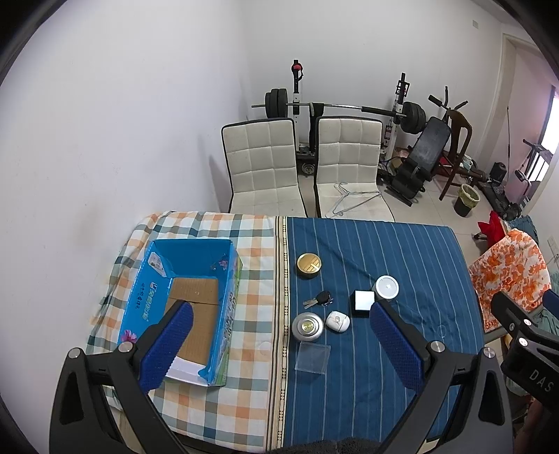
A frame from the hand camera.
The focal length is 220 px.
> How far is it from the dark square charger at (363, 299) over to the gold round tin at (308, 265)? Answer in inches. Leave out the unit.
6.6
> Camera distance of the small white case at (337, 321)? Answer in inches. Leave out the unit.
18.2
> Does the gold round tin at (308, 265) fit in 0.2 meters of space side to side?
Yes.
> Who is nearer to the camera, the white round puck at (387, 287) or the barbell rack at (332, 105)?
white round puck
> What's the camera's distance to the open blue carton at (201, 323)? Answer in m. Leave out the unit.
0.482
